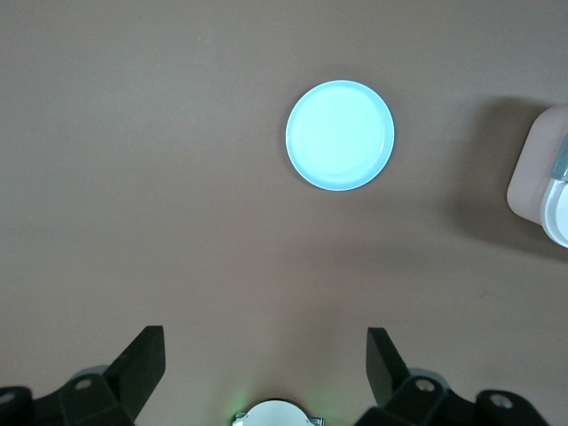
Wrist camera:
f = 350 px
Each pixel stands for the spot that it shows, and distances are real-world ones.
distance between pixel (x=19, y=99) and pixel (x=508, y=255):
93.9 centimeters
lens-to-pixel (x=19, y=99) distance:
61.0 centimeters
pixel (x=451, y=288) depth from viewpoint:
66.0 centimeters
